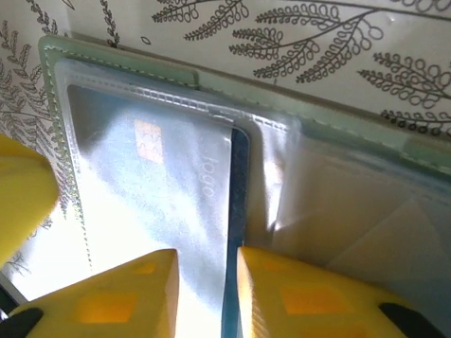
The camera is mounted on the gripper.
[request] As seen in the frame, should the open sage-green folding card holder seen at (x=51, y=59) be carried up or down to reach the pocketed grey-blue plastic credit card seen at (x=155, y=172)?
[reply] Down
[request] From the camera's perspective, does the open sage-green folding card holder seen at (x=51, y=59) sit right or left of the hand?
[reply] Left
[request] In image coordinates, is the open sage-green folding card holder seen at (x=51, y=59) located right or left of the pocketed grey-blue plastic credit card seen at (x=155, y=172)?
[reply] Left
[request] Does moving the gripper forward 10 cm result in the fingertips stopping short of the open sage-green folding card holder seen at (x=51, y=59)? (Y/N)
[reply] N
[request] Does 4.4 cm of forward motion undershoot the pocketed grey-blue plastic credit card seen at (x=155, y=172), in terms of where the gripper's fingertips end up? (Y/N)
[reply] N
